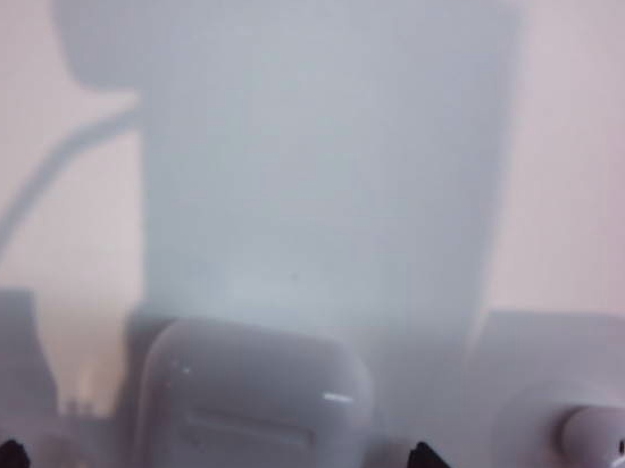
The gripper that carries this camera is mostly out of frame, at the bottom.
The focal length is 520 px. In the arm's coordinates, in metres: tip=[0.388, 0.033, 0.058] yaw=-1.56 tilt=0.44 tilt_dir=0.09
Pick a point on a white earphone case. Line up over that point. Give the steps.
White earphone case: at (252, 445)
Where the gripper would land: (219, 461)
Error right in the image: about 0.006 m
Error up in the image: about 0.005 m
Image right, in the arm's axes = (cos(yaw), sin(yaw)) = (cos(-1.56), sin(-1.56)) = (0.011, -1.000)
Image up, in the arm's axes = (-sin(yaw), cos(yaw)) = (1.000, 0.011)
Move = error right * image right + error up * image up = 0.006 * (0.011, -1.000) + 0.005 * (1.000, 0.011) = (0.005, -0.006) m
New position = tip + move = (0.388, 0.033) + (0.005, -0.006) = (0.393, 0.027) m
Length of the move = sqrt(0.005^2 + (-0.006)^2) = 0.008 m
Already lined up (within 0.02 m)? 0.008 < 0.02, so yes
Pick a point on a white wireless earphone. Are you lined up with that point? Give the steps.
White wireless earphone: at (591, 450)
Where the gripper would land: (219, 461)
Error right in the image: about 0.073 m
Error up in the image: about -0.001 m
Image right, in the arm's axes = (cos(yaw), sin(yaw)) = (cos(-1.56), sin(-1.56)) = (0.011, -1.000)
Image up, in the arm's axes = (-sin(yaw), cos(yaw)) = (1.000, 0.011)
Move = error right * image right + error up * image up = 0.073 * (0.011, -1.000) + (-0.001) * (1.000, 0.011) = (0.000, -0.073) m
New position = tip + move = (0.388, 0.033) + (0.000, -0.073) = (0.388, -0.040) m
Length of the move = sqrt(0.000^2 + (-0.073)^2) = 0.073 m
Lined up (within 0.02 m)? 0.073 >= 0.02, so no
